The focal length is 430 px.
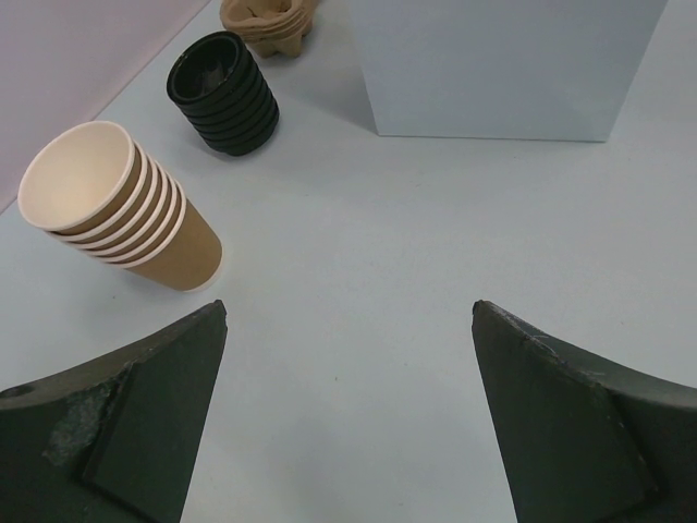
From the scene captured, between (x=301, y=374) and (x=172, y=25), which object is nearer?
(x=301, y=374)

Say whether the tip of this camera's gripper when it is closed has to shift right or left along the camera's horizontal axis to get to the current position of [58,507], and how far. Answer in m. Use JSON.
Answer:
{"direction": "left", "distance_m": 0.046}

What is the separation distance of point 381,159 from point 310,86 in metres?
0.143

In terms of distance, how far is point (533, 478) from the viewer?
0.334ft

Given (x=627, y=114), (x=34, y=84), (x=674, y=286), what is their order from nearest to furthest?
(x=674, y=286), (x=627, y=114), (x=34, y=84)

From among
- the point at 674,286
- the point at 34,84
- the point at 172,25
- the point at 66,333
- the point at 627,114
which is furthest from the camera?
the point at 172,25

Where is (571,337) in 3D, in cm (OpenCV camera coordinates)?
(16.1, 5.3, 31.1)

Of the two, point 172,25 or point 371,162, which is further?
point 172,25

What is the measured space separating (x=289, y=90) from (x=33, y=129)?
33.5cm

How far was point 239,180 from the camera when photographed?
0.452 m

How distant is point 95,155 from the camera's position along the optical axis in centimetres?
30.9

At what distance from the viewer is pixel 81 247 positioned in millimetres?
298

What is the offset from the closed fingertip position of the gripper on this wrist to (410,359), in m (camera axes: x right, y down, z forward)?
(0.047, 0.056, 0.182)

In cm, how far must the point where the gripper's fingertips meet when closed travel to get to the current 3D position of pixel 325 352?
20.9

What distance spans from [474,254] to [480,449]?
0.495 ft

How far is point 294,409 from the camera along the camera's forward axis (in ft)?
1.102

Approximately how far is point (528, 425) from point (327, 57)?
495mm

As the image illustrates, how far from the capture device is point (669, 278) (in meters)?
0.312

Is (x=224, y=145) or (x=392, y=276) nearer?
(x=392, y=276)

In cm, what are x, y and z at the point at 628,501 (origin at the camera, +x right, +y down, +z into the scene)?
(4.6, 4.0, 7.1)

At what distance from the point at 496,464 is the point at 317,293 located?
0.190 meters

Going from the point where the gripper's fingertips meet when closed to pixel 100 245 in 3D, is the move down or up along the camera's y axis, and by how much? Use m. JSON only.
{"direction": "up", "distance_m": 0.031}

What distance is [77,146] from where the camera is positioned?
30.8cm

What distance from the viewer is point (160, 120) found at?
1.730ft

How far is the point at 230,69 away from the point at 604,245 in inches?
14.79

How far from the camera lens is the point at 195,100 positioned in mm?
393

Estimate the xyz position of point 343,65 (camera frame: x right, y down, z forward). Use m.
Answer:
(-0.010, -0.230, 0.489)
